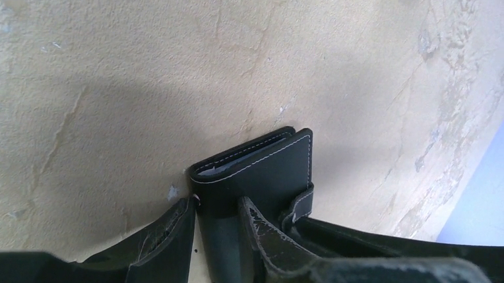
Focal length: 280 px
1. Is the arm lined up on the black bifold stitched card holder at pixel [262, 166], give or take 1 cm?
nope
